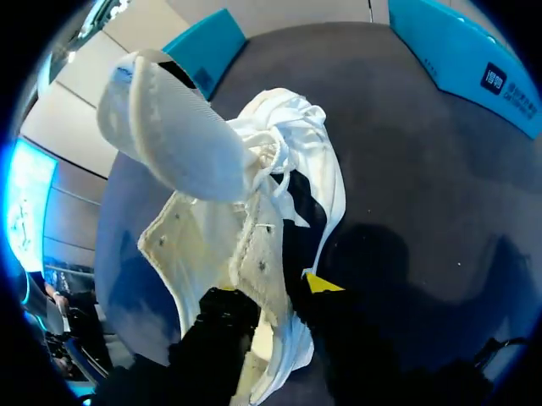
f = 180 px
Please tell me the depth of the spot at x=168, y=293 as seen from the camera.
20.4 cm

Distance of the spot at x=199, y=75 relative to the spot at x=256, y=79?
11.2 cm

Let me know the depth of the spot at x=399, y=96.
16.4 cm

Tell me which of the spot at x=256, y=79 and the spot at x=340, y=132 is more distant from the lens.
the spot at x=256, y=79

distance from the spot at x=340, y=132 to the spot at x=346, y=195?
7.5 cm

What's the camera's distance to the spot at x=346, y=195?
16.1 cm

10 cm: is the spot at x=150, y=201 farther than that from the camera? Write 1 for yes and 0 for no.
1

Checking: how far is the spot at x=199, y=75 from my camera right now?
23.9 cm

